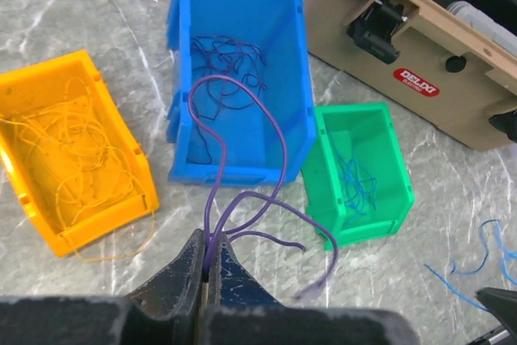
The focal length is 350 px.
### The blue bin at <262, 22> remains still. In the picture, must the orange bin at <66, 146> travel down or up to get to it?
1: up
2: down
1

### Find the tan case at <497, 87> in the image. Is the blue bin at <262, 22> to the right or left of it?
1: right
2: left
2

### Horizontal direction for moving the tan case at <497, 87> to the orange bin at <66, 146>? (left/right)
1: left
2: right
1

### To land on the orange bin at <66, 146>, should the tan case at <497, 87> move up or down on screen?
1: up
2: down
2

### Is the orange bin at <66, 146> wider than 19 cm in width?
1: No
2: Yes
1

